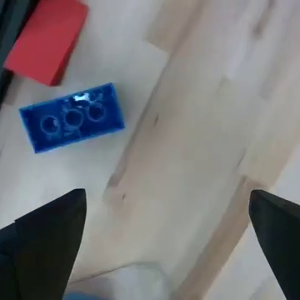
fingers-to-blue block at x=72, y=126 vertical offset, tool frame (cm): up by 1.2
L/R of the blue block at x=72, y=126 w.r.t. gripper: left
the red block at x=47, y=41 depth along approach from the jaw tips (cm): 7.9
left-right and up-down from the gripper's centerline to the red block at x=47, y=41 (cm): left by 6.9; up by 6.3
